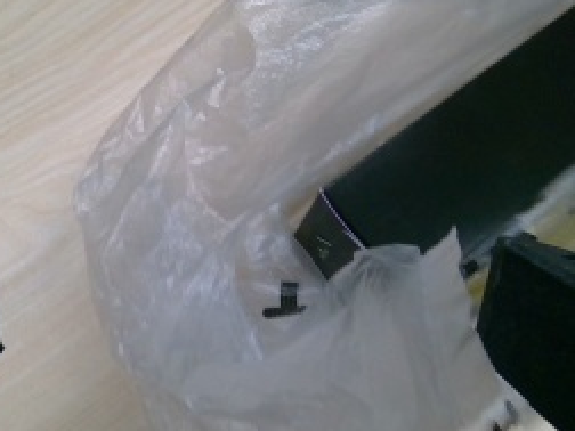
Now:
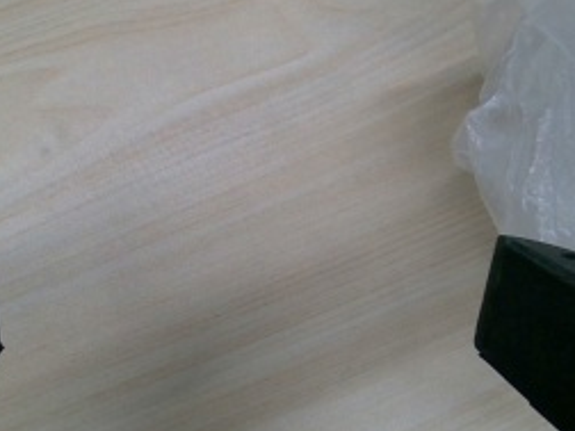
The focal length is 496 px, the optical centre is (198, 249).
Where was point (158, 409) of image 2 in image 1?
out of view
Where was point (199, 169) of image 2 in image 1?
out of view
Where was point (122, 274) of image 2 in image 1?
out of view
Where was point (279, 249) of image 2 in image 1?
[24, 418]
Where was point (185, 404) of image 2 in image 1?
out of view
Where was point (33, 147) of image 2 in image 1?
out of view
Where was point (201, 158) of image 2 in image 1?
out of view
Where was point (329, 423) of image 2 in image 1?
out of view
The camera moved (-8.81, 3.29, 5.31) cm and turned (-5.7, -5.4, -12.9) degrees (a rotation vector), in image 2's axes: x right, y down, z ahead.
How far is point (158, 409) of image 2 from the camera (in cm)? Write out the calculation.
Same point in image 1: out of view, so can't triangulate
Estimated depth ≈ 14.7 cm
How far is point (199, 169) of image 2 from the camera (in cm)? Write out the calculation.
Same point in image 1: out of view, so can't triangulate
Estimated depth ≈ 16.2 cm
